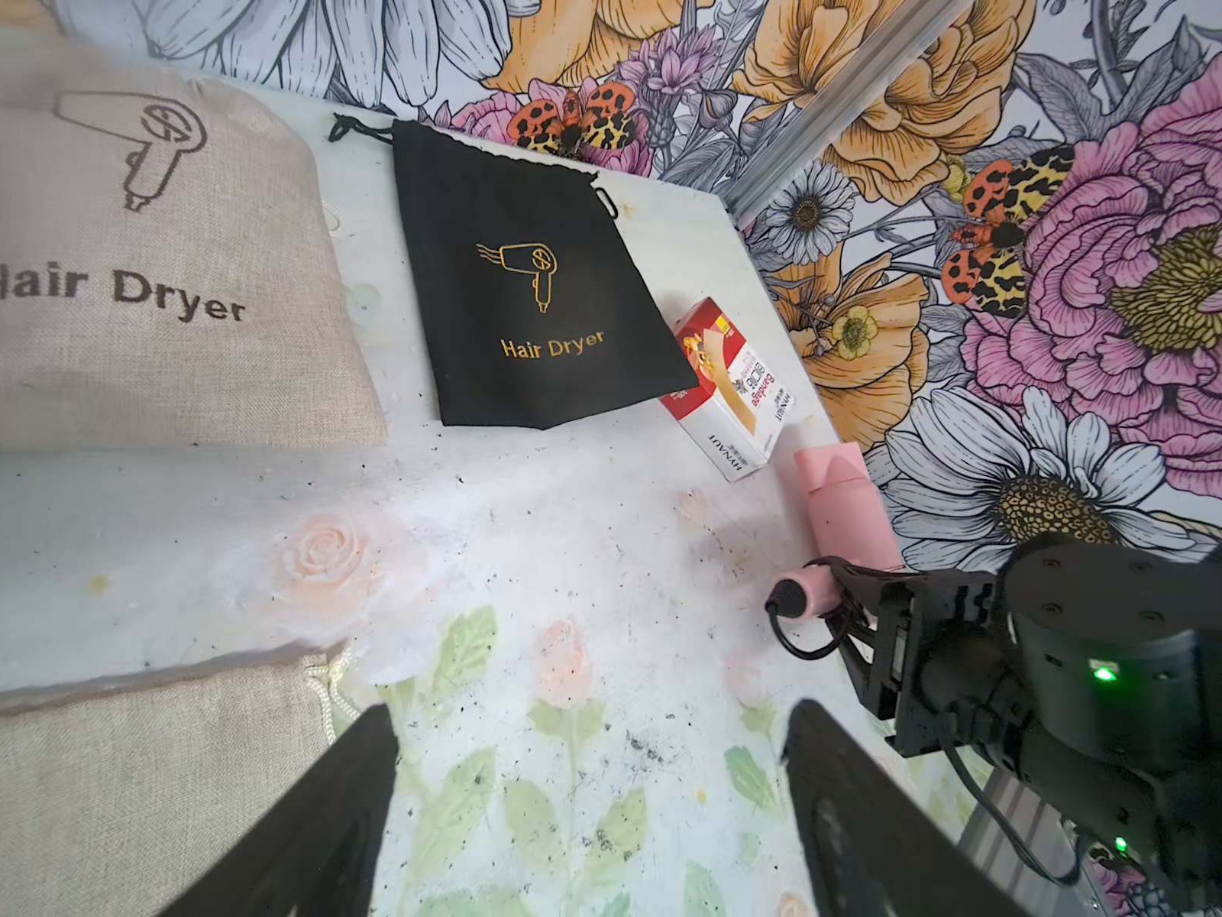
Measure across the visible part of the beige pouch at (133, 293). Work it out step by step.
Actual size ~ 16.6 cm
Endpoints: (133, 66), (133, 444)
Size in the image = 444 - 66 = 378 px
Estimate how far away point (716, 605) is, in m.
0.41
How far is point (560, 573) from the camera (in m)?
0.35
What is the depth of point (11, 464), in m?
0.22
